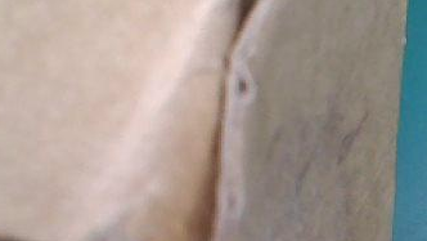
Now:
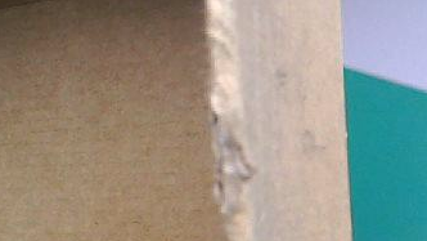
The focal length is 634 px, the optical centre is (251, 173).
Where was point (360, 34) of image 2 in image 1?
out of view
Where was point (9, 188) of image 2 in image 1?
out of view
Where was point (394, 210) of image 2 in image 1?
out of view
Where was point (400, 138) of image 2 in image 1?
out of view
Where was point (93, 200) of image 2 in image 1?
out of view
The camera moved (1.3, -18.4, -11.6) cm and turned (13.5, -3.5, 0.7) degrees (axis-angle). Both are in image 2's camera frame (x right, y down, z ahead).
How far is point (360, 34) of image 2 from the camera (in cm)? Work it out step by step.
Same point in image 1: out of view, so can't triangulate
Depth ≈ 212.4 cm
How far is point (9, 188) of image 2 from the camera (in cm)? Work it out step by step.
Same point in image 1: out of view, so can't triangulate
Depth ≈ 26.6 cm
